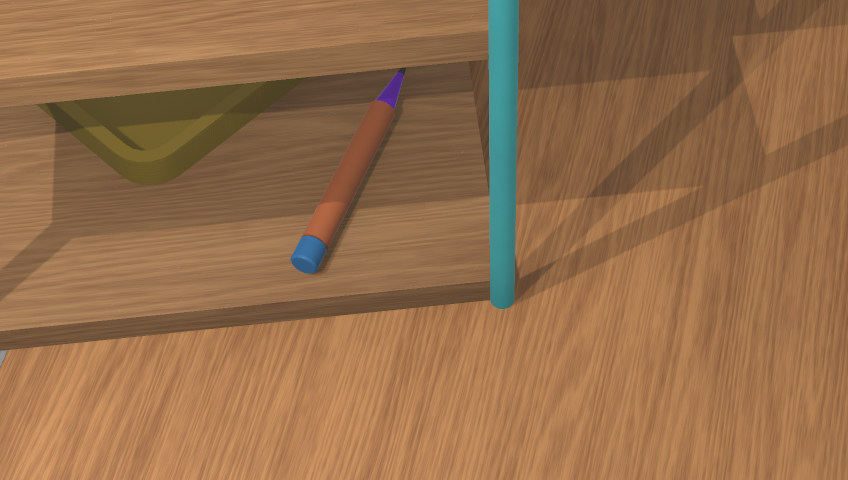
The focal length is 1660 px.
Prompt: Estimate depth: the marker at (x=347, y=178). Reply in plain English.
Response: Roughly 0.80 m.

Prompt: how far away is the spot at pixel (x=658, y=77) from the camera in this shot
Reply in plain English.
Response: Roughly 0.87 m.

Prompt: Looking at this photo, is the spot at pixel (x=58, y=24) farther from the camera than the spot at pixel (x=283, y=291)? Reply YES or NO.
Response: NO.

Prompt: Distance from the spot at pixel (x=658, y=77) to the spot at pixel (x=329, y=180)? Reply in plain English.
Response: approx 0.19 m

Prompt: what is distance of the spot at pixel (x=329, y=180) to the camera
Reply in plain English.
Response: Roughly 0.82 m.

